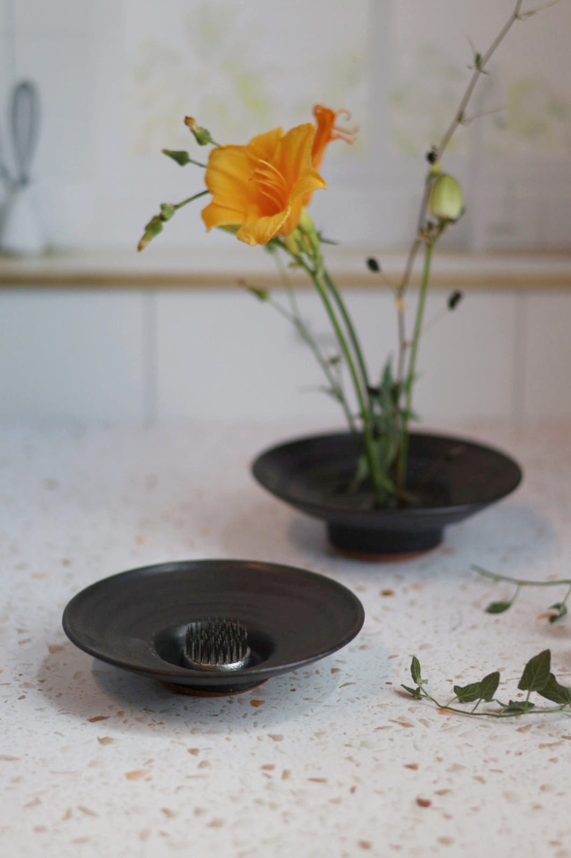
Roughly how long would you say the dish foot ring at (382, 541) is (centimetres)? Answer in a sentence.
In the real world, the longest dimension of the dish foot ring at (382, 541) is about 7.2 cm.
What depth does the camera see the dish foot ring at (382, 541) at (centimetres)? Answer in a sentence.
Seen from the camera, the dish foot ring at (382, 541) lies at a depth of 96.2 cm.
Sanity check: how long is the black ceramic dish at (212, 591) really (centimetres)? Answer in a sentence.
Based on the photo, the length of the black ceramic dish at (212, 591) is estimated at 16.4 cm.
